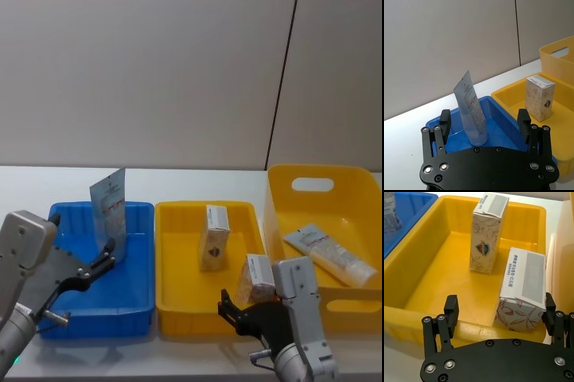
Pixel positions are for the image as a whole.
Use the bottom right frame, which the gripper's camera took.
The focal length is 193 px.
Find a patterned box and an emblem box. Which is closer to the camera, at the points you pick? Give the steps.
Patterned box: pixel (522, 289), depth ≈ 14.1 cm
Emblem box: pixel (488, 230), depth ≈ 22.8 cm
Compare the depths: 14.1 < 22.8
Closer to the camera: patterned box
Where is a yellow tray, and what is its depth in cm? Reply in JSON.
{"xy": [403, 286], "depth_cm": 23.8}
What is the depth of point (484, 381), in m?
0.10
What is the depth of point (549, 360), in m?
0.11
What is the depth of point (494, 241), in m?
0.24
